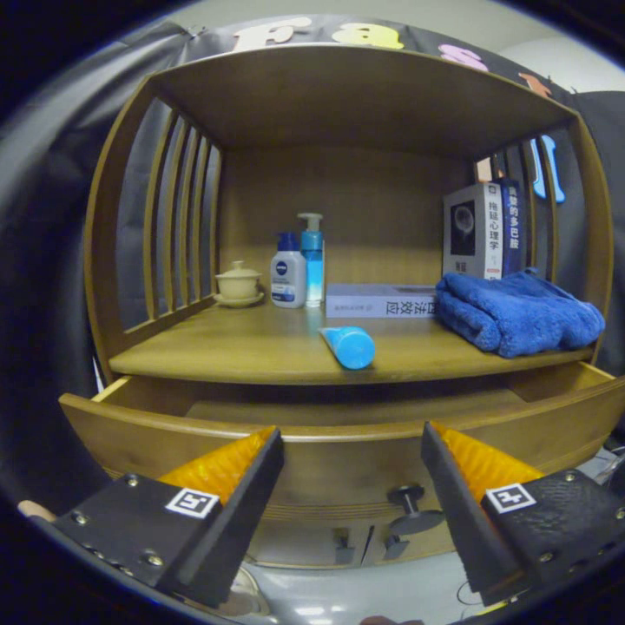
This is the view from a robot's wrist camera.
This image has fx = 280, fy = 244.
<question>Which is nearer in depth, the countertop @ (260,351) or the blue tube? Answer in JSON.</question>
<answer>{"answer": "blue tube"}</answer>
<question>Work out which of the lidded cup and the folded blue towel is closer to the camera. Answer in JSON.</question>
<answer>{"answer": "folded blue towel"}</answer>
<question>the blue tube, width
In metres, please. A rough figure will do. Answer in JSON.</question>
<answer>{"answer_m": 0.03}</answer>
